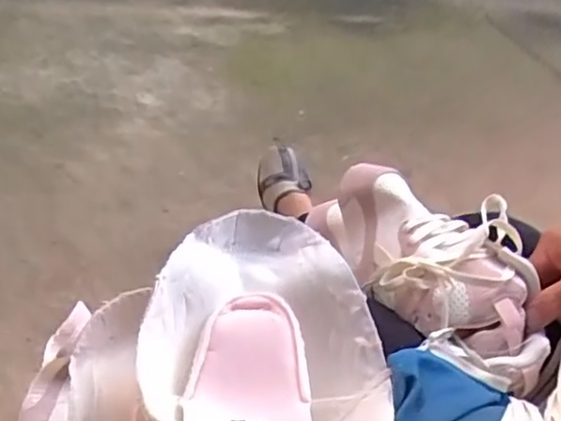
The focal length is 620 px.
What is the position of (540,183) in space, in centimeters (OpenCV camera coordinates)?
(57.9, -6.0, 138.0)

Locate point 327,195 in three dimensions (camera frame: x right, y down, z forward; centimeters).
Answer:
(9.3, -2.9, 123.7)

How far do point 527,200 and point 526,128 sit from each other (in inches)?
10.20

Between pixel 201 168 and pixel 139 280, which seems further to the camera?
pixel 201 168

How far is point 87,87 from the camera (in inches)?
60.28

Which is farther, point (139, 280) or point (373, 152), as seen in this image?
point (373, 152)

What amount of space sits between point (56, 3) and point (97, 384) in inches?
75.79

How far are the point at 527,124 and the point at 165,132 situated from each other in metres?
0.879

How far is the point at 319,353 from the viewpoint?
444mm

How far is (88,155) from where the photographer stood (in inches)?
51.27

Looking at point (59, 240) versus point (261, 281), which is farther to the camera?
point (59, 240)

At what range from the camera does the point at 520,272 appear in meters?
0.509

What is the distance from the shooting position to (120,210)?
1.140 metres

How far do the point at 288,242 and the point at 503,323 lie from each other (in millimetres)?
180

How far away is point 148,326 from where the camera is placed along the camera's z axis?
0.400m

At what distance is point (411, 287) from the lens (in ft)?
1.630

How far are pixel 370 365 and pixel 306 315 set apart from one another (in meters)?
0.057

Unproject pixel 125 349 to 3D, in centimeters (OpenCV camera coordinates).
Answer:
(-11.3, 10.1, 45.6)

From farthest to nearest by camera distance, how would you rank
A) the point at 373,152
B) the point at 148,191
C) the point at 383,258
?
the point at 373,152, the point at 148,191, the point at 383,258

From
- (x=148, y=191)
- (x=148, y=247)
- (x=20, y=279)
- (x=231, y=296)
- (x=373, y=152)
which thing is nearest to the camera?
(x=231, y=296)

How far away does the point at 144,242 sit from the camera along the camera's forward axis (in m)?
1.078

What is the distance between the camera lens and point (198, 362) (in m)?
0.419

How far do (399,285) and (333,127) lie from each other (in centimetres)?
95.4
